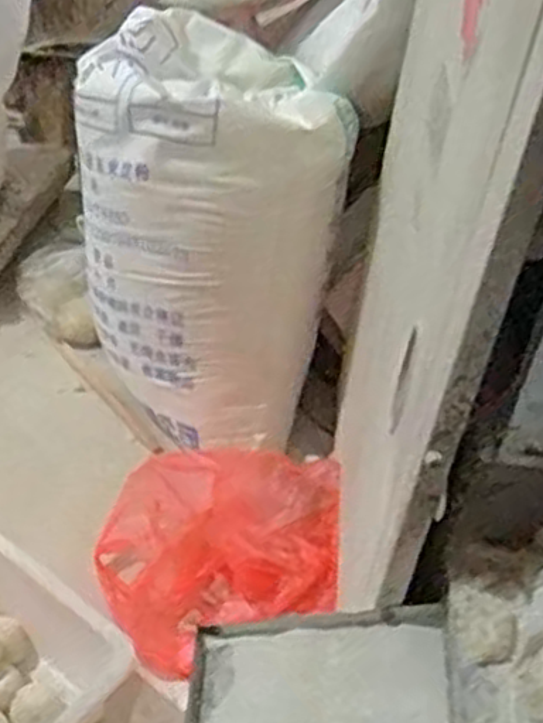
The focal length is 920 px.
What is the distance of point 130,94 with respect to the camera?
3.387 ft

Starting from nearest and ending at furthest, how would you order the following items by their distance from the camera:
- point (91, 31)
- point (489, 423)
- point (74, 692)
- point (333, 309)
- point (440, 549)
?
point (489, 423), point (440, 549), point (74, 692), point (333, 309), point (91, 31)

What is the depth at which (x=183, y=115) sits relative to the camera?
3.382 feet

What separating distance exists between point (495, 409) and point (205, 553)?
1.868 feet

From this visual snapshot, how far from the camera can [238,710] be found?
736 mm

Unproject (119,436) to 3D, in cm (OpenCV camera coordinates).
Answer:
(-22.3, 11.0, 132.1)

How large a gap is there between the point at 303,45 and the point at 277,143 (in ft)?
1.11

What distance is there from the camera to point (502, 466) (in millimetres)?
681

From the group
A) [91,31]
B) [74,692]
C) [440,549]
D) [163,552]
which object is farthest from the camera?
[91,31]

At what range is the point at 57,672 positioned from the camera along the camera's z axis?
3.358 feet

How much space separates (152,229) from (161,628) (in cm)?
48.1

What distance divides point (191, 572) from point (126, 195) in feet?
1.54

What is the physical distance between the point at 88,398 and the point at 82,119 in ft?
1.48

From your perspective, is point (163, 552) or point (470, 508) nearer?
point (470, 508)

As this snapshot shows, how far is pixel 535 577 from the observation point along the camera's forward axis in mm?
684

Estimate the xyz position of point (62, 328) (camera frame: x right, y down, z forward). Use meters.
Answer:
(-0.333, -0.051, 1.437)

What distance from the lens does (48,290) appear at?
1.45 m

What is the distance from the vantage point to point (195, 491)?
1138 mm

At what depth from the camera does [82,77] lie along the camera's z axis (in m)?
1.07

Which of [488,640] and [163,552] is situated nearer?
[488,640]

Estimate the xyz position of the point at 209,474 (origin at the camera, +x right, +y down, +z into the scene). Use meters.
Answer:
(-0.078, 0.142, 1.139)

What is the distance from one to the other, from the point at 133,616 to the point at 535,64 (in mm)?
804

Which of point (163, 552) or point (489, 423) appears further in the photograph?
point (163, 552)
